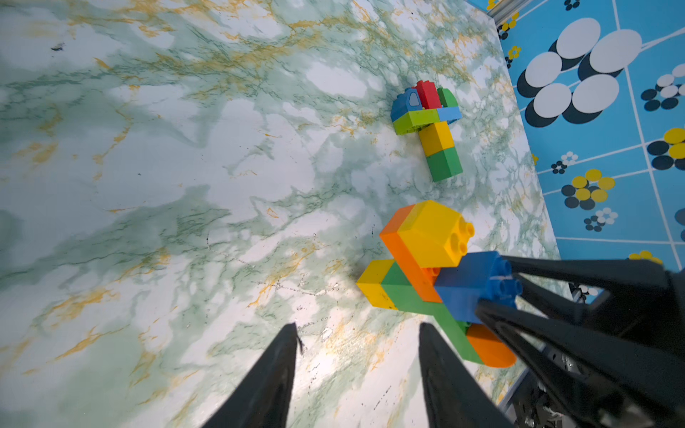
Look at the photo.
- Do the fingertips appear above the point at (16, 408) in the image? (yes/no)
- yes
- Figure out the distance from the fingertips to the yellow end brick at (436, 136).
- 0.31 m
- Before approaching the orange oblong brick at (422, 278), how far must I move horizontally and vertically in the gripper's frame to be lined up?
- right 0.05 m, then down 0.04 m
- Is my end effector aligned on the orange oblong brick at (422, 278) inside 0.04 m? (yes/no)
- no
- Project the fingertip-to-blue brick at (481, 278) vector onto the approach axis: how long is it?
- 0.05 m
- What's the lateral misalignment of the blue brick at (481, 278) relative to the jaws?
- right 0.08 m
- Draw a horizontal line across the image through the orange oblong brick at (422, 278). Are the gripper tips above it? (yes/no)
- no
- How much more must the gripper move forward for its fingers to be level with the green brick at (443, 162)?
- 0.27 m
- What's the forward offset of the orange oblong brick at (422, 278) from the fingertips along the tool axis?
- 0.07 m
